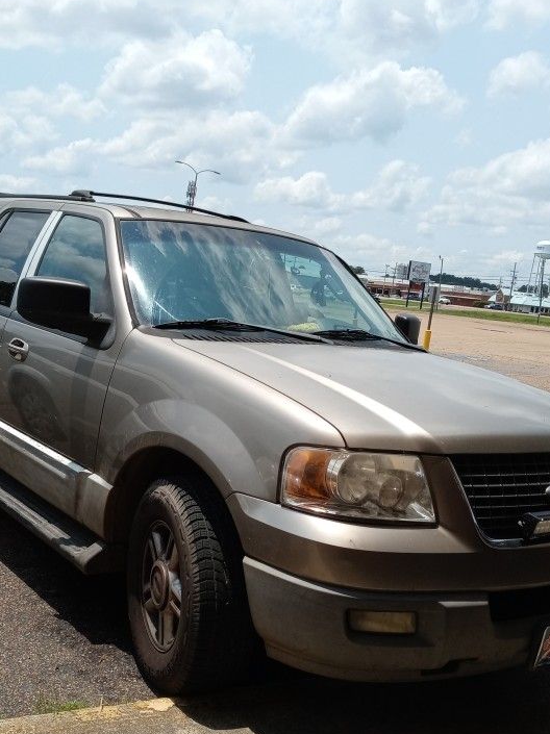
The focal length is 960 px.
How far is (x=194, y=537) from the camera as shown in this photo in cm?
318

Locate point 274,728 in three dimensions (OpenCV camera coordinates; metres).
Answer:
(0.00, 1.24, 3.24)

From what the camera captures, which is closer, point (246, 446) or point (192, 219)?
point (246, 446)

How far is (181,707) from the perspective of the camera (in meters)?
3.30

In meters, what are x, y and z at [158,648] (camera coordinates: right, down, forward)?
(-0.42, 1.02, 3.42)

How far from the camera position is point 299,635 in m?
2.90

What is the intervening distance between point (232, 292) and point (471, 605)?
1.90 metres

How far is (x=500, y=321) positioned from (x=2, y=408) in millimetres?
67316

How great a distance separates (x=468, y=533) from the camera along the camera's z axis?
2.92m

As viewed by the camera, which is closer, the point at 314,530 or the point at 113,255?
the point at 314,530

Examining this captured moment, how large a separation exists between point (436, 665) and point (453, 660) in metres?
0.06

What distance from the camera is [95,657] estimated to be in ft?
12.4

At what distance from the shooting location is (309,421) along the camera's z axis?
2.98m

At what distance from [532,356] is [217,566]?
2689 cm

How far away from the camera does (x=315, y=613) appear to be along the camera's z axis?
2.86 meters

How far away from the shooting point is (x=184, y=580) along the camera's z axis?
3192 mm

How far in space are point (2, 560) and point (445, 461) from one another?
278cm

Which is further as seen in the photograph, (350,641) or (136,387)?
(136,387)

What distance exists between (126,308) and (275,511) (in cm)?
138

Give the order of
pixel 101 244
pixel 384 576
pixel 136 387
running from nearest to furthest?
pixel 384 576 < pixel 136 387 < pixel 101 244

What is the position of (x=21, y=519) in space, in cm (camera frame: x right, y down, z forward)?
(-115, 69, 427)

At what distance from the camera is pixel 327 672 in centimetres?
295

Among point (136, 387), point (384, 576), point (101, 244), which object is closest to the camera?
point (384, 576)
